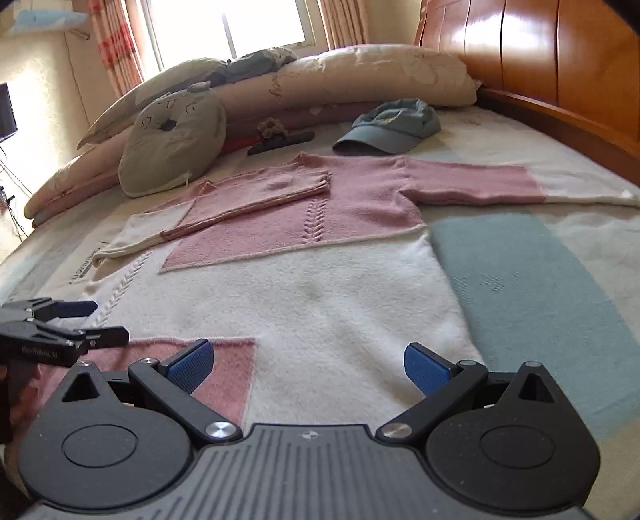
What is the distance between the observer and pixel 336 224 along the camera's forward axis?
0.981 feet

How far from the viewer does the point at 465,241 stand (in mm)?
240

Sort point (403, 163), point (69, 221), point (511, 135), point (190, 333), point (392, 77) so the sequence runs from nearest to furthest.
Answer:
point (190, 333)
point (403, 163)
point (511, 135)
point (392, 77)
point (69, 221)

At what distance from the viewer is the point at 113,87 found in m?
1.888

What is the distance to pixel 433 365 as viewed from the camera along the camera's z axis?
0.103m

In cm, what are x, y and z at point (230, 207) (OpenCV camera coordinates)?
(-10.8, -9.2, 39.3)

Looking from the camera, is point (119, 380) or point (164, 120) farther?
point (164, 120)

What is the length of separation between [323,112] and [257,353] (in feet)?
2.512

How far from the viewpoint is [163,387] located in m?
0.075

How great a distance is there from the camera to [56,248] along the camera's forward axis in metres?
0.563

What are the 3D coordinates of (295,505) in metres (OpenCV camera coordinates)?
(-0.002, 0.037, 0.037)

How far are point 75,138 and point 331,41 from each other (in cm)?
228.3

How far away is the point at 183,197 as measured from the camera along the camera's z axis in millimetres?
503

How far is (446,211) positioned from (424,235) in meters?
0.072

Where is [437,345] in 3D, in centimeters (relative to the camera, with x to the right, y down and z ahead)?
(7.7, 4.2, 16.5)

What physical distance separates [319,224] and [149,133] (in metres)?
0.660

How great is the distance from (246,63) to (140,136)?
1.212 feet

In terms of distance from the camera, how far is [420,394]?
0.146 m

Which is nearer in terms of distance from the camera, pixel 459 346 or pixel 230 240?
pixel 459 346

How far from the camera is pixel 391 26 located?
171.2 cm

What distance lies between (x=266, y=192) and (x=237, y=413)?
303mm

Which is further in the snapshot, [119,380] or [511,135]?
[511,135]

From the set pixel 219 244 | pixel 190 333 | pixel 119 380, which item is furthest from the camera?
pixel 219 244
